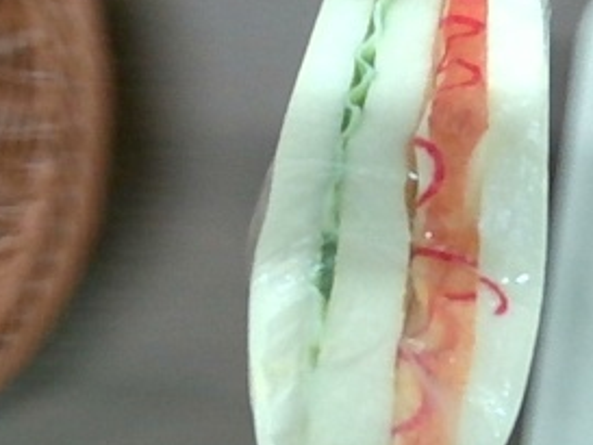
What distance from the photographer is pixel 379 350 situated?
0.135 metres

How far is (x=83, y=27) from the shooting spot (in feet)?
0.857

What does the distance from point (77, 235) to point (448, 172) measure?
6.31 inches

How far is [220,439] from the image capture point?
0.358 metres

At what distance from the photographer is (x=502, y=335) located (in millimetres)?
136

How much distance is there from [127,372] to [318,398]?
0.237m

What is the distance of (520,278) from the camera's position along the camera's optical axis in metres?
0.140

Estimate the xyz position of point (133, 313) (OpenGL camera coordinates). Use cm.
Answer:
(-6.3, -3.6, -34.9)

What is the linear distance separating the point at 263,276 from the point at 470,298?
0.117 ft

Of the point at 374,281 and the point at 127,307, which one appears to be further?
the point at 127,307

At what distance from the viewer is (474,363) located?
13.5 centimetres

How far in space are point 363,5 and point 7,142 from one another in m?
0.184

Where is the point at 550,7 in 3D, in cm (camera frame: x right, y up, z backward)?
(9.0, 7.7, -29.1)

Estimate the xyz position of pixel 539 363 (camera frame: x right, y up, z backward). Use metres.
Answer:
(0.097, -0.056, -0.325)

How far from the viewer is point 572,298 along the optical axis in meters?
0.315

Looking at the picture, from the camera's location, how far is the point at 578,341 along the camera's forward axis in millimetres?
319

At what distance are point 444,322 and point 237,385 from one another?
0.733 feet

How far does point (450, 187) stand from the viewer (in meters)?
0.149

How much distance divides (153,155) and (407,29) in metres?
0.172
